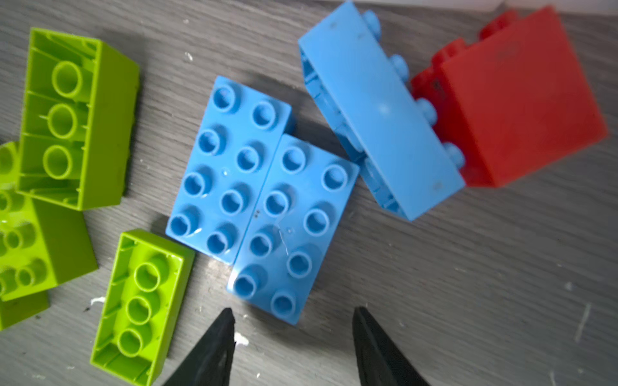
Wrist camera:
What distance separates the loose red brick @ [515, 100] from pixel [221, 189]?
~3.8 in
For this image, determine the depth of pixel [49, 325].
~4.8 in
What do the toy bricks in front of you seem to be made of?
They seem to be made of plastic.
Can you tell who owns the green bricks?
No, I can't tell from the photo who owns them.
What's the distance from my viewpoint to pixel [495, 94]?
~2.4 in
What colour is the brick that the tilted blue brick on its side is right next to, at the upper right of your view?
Red.
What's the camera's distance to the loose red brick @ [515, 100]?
~2.4 in
